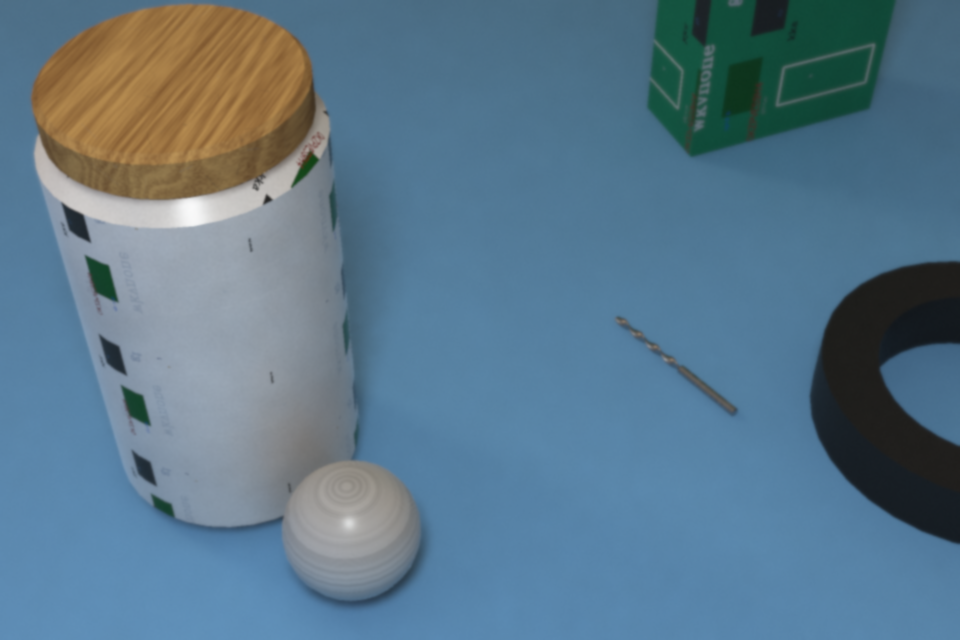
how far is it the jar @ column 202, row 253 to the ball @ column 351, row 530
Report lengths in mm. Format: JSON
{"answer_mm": 95}
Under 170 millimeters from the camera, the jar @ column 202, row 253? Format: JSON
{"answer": false}
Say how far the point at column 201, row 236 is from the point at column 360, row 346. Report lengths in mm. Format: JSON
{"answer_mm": 158}
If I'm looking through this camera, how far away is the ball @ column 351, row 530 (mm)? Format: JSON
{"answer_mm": 393}
